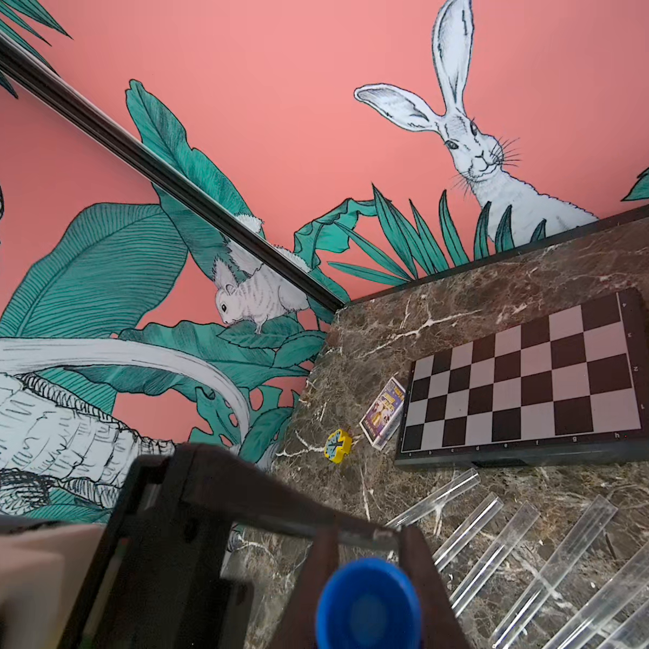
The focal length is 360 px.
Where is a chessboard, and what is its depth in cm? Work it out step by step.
Position in the image: (543, 393)
Edge pixels: (525, 323), (534, 463)
Size in pixels = sqrt((534 - 525)^2 + (463 - 323)^2) = 140 px
Actual size: about 14.4 cm
Depth = focal length * actual size / size in pixels = 360 * 14.4 / 140 = 37.0 cm
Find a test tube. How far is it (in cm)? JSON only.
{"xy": [525, 517], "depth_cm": 33.7}
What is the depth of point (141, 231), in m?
0.723
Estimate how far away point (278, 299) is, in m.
0.878
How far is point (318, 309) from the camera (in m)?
0.938
